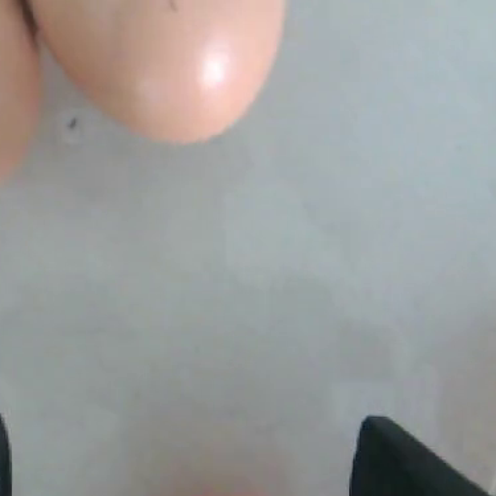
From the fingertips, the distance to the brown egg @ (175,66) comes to 6.9 centimeters.
